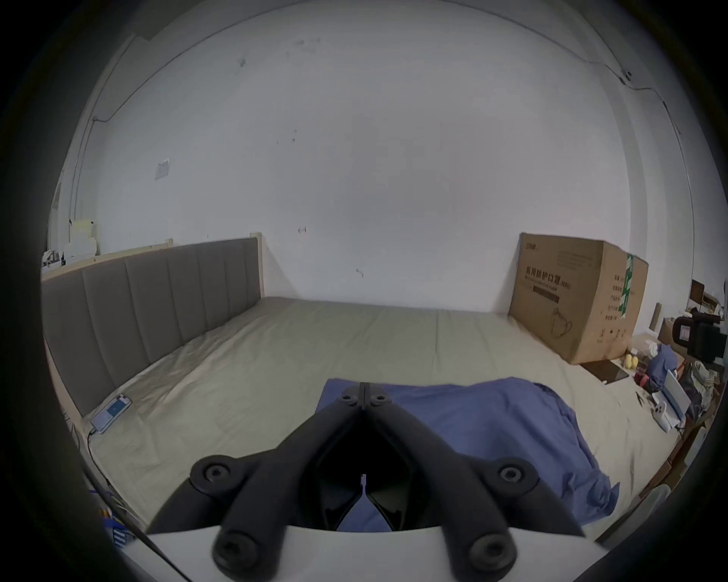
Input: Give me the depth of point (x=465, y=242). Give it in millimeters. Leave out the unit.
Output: 1061
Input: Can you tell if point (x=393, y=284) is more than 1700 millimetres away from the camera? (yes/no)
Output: no
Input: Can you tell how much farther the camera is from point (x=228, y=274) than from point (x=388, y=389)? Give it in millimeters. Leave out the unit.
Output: 352
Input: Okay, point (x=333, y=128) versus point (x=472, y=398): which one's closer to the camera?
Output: point (x=472, y=398)
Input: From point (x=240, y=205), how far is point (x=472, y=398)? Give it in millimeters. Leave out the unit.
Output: 1469
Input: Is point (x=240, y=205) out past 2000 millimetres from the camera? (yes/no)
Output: no
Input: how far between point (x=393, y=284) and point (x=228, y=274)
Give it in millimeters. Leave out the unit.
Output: 838
